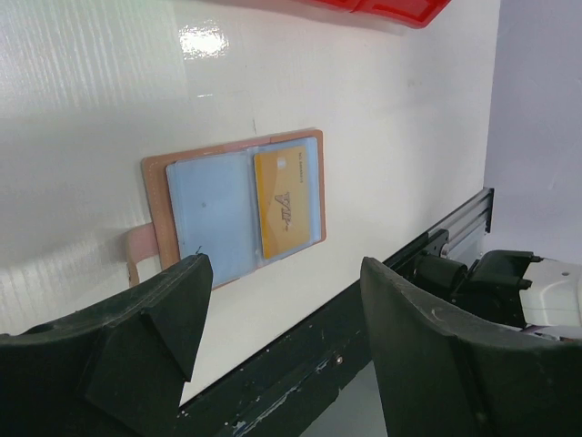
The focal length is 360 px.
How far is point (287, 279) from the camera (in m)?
0.32
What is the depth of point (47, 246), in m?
0.18
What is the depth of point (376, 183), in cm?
39.7
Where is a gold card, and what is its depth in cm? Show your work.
Pixel: (282, 170)
Edge pixels: (279, 150), (289, 250)
Apparent size = √((289 − 279)² + (250 − 150)²) = 100 px
Real size ≈ 8.5 cm
Distance from the camera = focal length × real size / apparent size = 360 × 8.5 / 100 = 30.6 cm
